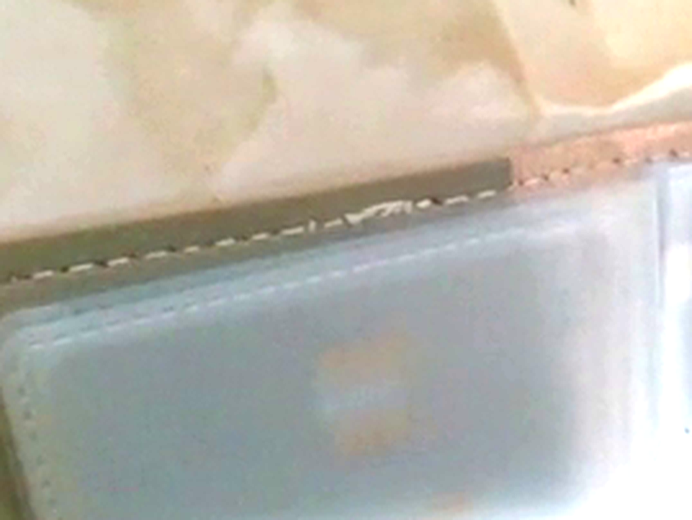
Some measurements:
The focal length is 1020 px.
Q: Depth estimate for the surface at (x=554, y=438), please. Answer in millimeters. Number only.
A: 102
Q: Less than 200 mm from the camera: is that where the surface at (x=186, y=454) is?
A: yes
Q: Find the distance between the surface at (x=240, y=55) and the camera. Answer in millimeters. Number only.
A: 89
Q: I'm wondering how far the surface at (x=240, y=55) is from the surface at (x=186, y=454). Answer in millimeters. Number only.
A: 35
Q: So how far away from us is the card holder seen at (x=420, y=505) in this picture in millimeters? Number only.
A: 98
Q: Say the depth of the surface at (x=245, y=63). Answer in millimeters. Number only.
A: 90
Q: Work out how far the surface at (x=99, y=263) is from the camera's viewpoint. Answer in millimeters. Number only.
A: 89
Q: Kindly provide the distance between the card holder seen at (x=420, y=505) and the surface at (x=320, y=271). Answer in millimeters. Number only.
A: 26
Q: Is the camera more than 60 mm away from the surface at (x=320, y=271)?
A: yes
